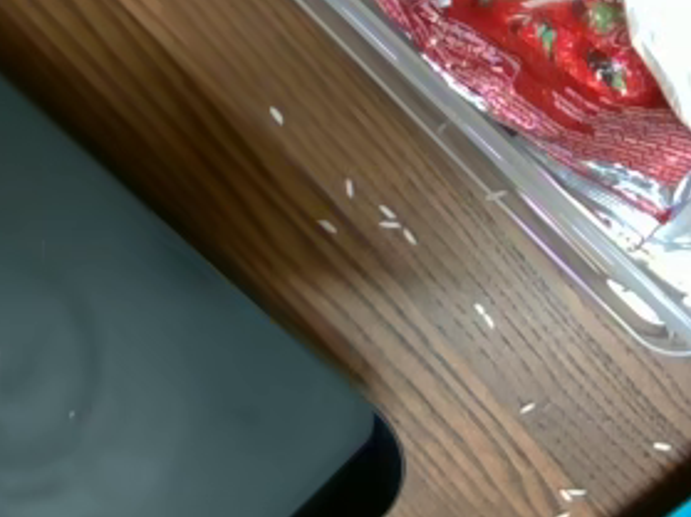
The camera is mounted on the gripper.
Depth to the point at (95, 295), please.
Approx. 28.8 centimetres.
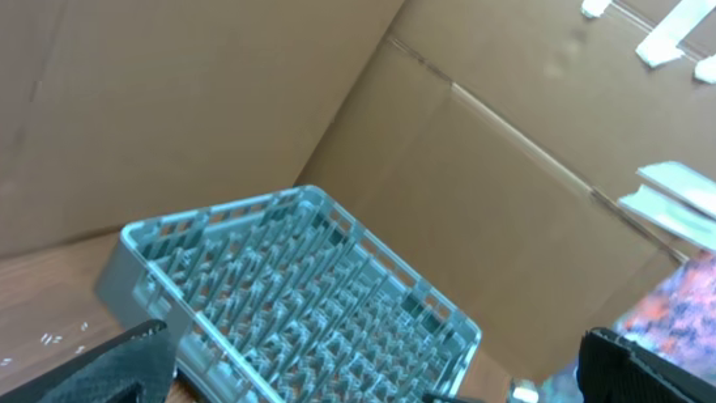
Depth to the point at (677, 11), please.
Approx. 75.9 centimetres.
